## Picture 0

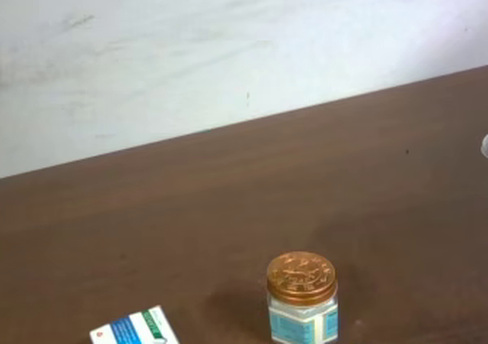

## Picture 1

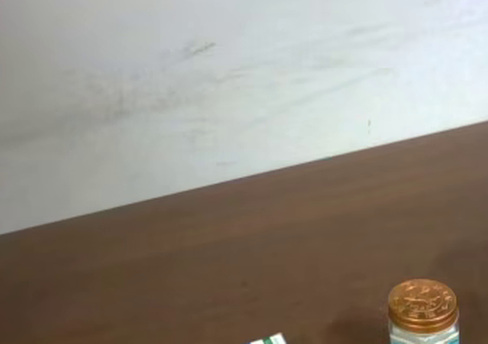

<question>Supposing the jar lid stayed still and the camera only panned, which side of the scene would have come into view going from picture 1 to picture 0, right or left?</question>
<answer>Right</answer>
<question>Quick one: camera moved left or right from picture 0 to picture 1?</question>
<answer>Left</answer>
